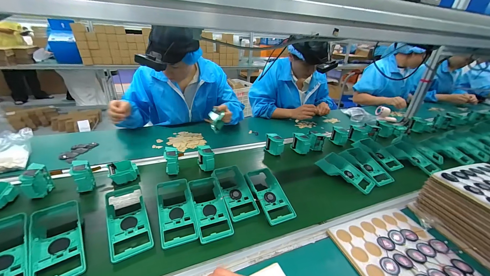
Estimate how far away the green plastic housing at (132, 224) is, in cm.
49.3
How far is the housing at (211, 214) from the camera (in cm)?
54.0
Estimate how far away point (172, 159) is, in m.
0.654
